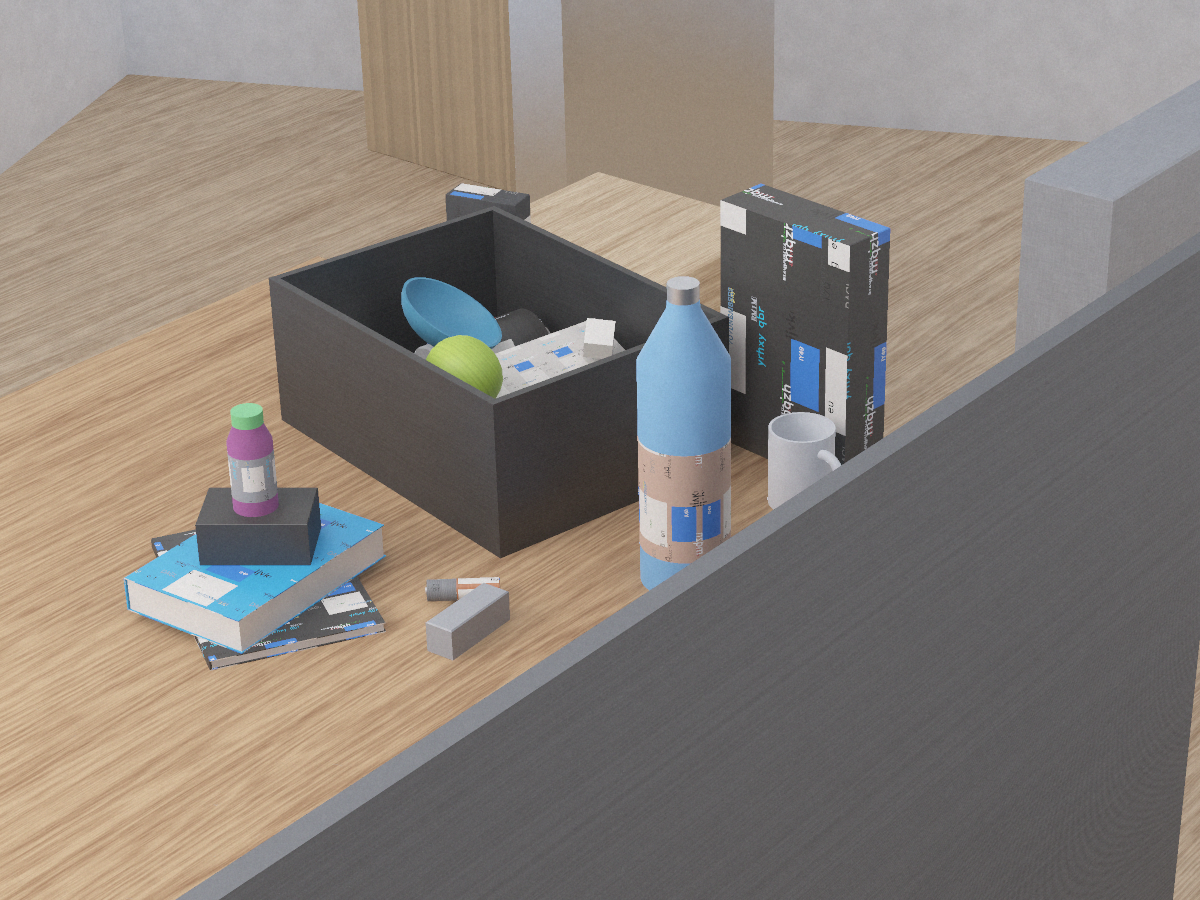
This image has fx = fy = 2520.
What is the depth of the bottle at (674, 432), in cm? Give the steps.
True span ~ 8.6 cm
Opposite edges: (638, 433), (730, 431)
Span in the image = sqrt((730 - 638)**2 + (433 - 431)**2) = 92 px
Distance from the camera = focal length * true span / span in the image = 2520 * 8.6 / 92 = 235.6 cm
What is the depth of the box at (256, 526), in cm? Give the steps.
True span ~ 11.8 cm
Opposite edges: (195, 526), (320, 526)
Span in the image = 320 - 195 = 125 px
Distance from the camera = focal length * true span / span in the image = 2520 * 11.8 / 125 = 237.9 cm
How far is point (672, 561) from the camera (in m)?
2.393
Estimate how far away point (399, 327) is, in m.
2.814
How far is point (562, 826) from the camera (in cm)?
171.6
